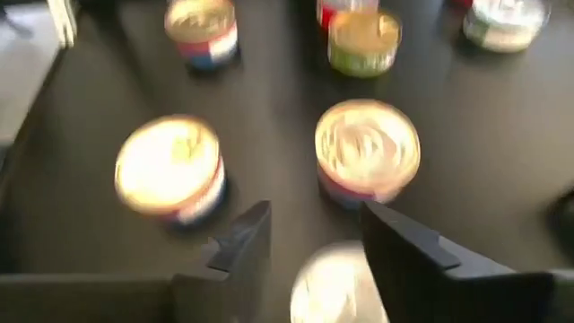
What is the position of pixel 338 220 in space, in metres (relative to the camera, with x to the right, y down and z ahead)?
(0.040, 0.050, 0.256)

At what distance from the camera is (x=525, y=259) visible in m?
0.232

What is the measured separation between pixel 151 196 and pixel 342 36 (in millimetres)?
271

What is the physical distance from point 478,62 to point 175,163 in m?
0.373

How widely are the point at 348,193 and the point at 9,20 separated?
595mm

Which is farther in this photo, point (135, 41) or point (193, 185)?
point (135, 41)

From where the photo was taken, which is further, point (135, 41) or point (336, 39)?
point (135, 41)

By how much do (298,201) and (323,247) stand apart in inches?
1.85

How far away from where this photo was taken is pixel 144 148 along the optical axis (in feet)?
0.820

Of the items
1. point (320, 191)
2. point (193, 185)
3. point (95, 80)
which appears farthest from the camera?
point (95, 80)

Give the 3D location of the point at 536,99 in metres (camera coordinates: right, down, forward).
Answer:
(0.274, -0.072, 0.324)

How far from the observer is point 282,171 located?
285 millimetres

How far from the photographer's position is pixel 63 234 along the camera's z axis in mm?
258

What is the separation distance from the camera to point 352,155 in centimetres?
23.9

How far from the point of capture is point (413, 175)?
27.7 centimetres

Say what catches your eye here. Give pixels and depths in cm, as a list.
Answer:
- tins (367,147): 24.1 cm

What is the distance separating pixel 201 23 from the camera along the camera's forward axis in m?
0.349

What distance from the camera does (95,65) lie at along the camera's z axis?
0.389 m
